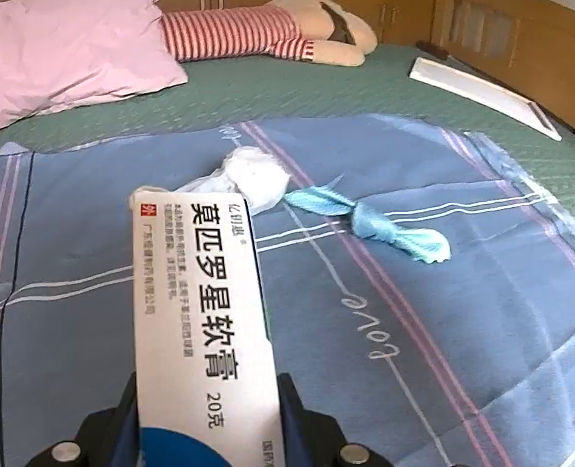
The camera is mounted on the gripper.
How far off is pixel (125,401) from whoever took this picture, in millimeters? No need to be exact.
86 millimetres
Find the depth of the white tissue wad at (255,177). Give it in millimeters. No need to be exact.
346 millimetres
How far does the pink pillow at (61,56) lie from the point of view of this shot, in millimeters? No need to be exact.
585 millimetres
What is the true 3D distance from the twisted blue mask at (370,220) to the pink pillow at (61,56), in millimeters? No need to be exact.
660 millimetres
